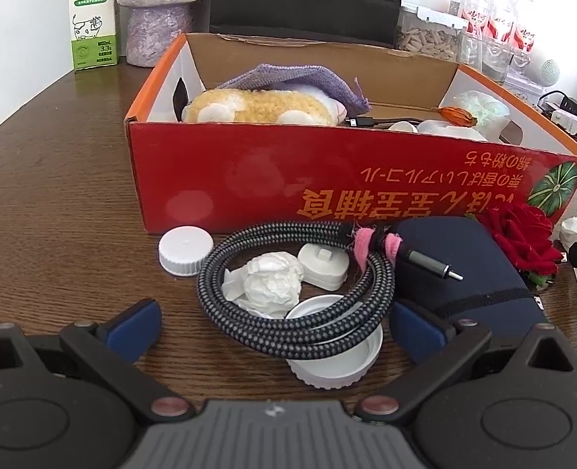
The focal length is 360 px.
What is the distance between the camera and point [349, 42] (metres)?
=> 0.43 m
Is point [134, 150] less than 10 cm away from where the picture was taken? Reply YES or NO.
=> NO
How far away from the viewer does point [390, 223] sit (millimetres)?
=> 214 mm
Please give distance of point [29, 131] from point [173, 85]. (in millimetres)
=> 185 mm
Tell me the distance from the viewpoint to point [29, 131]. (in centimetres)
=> 28 cm
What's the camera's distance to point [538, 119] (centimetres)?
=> 26 cm
